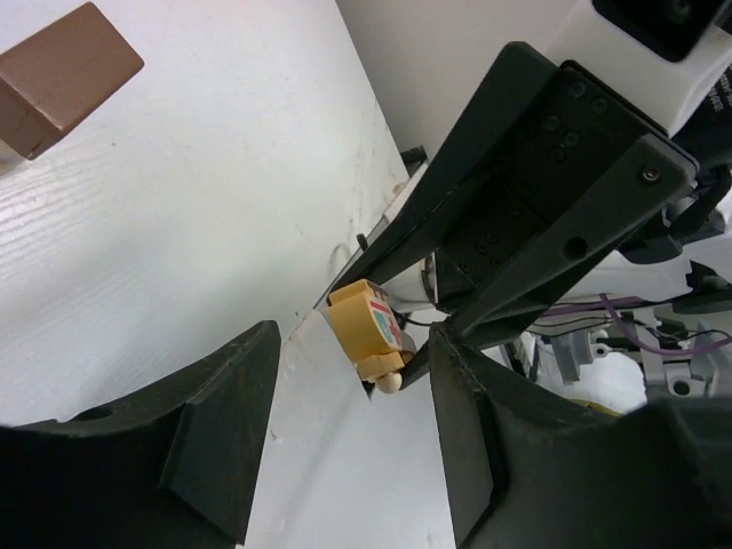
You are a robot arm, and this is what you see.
the brown block at (66, 69) left/right of gripper ... Left.
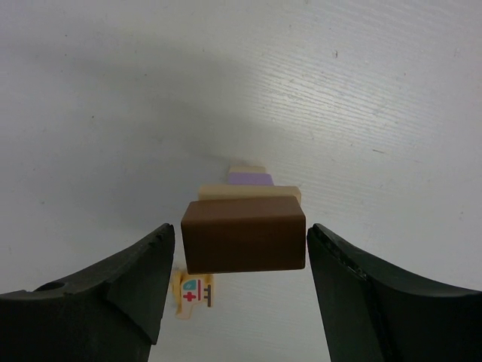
the pale tan rectangular wooden block at (208, 191) left/right of gripper ... Left.
